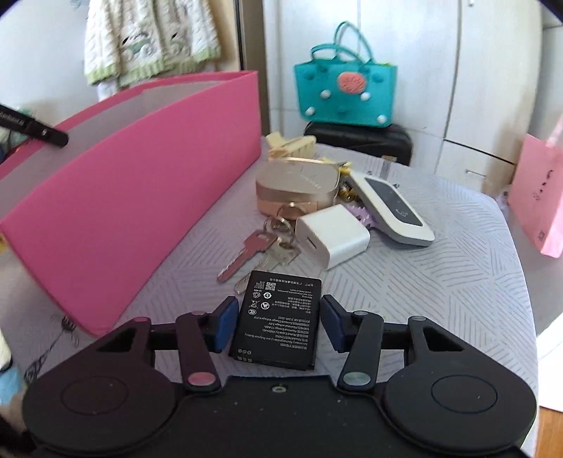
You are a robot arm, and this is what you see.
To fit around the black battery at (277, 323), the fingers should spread 4 cm.
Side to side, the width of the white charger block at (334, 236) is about 5 cm.
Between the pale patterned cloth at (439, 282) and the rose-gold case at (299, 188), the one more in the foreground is the pale patterned cloth.
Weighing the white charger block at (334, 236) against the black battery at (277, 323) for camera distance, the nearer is the black battery.
